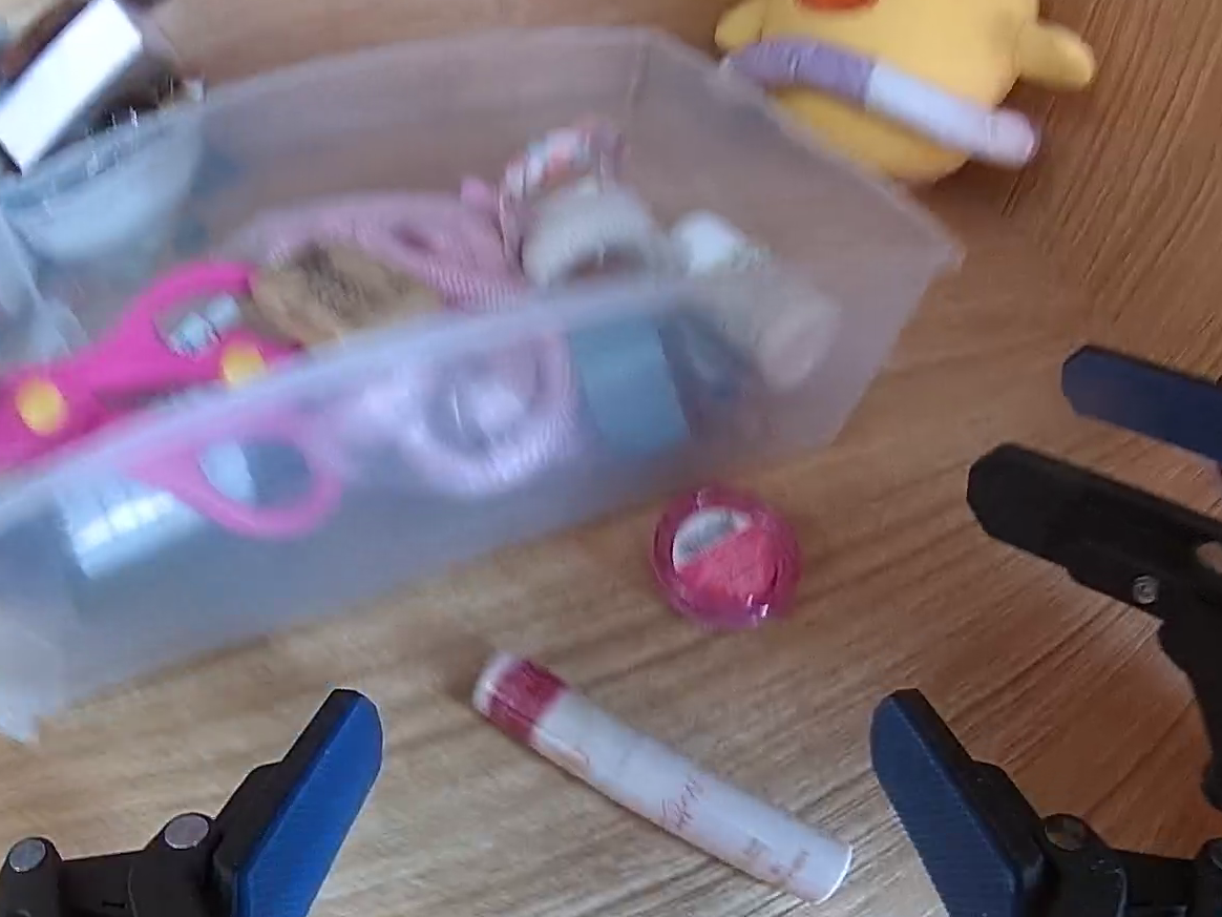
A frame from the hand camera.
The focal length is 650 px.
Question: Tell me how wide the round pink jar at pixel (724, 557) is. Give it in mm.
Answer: Approximately 36 millimeters.

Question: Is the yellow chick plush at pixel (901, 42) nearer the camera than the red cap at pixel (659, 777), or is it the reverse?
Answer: The red cap.

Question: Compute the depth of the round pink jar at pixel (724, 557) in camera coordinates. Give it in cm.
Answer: Approximately 15.0 centimeters.

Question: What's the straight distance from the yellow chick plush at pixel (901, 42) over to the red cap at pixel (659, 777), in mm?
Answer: Approximately 297 millimeters.

